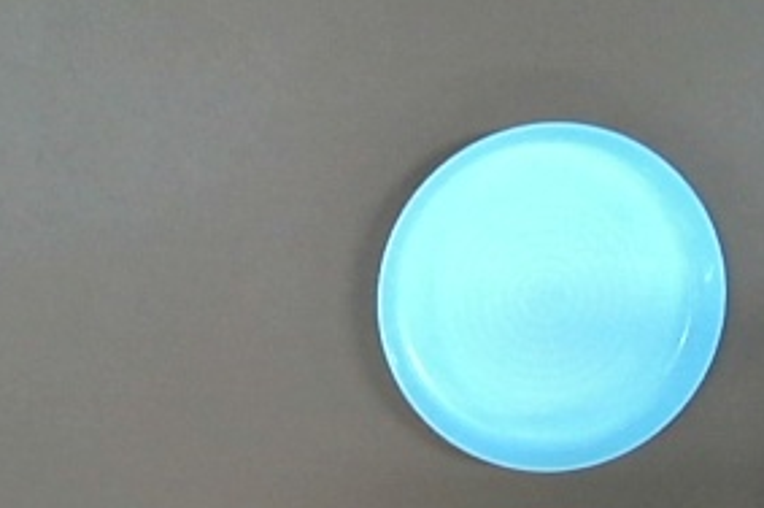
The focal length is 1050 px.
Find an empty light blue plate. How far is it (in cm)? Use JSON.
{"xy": [554, 295], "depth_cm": 56.9}
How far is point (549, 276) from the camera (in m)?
0.567
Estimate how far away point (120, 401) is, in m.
0.583
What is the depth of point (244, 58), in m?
0.552
